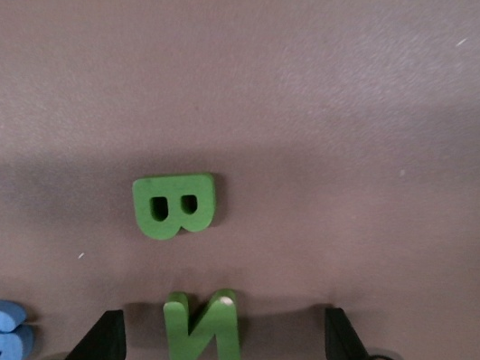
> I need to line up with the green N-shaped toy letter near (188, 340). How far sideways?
1.4 centimeters left
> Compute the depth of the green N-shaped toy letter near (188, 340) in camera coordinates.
~14.3 centimeters
